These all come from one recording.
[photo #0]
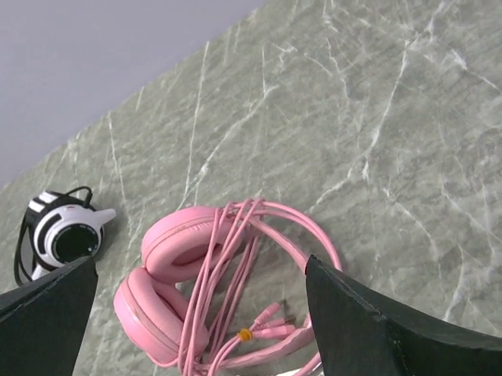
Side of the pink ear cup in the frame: left.
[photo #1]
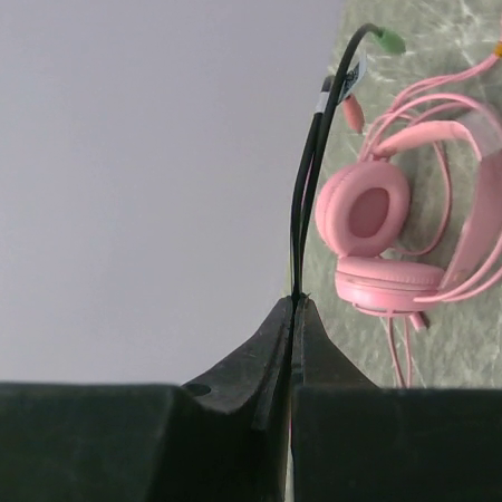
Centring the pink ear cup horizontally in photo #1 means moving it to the left.
